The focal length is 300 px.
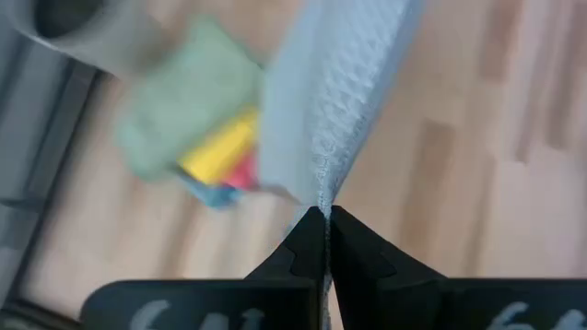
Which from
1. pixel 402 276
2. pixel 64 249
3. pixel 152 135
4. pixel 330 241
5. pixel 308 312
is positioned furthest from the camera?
pixel 64 249

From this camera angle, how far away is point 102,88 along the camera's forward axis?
0.479 meters

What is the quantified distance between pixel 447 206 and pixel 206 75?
33.7 cm

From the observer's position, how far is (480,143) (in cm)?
38.4

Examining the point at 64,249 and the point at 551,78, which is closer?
the point at 551,78

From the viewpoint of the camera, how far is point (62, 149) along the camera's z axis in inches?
18.11

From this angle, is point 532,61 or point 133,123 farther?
point 532,61

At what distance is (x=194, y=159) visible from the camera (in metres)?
0.342

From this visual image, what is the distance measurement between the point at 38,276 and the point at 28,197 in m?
0.119

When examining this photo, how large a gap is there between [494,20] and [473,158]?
0.197 metres

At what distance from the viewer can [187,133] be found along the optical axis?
0.334m

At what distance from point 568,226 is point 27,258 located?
743mm

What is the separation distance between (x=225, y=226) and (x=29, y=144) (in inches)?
13.51

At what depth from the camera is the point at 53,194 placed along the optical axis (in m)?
0.456

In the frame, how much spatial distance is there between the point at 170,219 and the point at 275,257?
40.7cm

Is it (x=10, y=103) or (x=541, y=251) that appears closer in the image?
(x=541, y=251)

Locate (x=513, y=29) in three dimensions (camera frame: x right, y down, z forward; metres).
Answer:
(0.300, -0.184, 0.402)

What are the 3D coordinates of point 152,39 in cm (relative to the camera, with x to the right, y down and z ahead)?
(-19.6, -17.5, 41.5)

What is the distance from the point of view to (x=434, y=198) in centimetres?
38.2

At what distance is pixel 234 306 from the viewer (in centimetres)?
3.5

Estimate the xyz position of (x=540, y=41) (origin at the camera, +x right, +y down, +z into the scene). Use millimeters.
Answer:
(331, -166, 394)

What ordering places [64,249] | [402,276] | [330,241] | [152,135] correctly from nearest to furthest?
[402,276]
[330,241]
[152,135]
[64,249]

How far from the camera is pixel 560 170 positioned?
0.366 meters
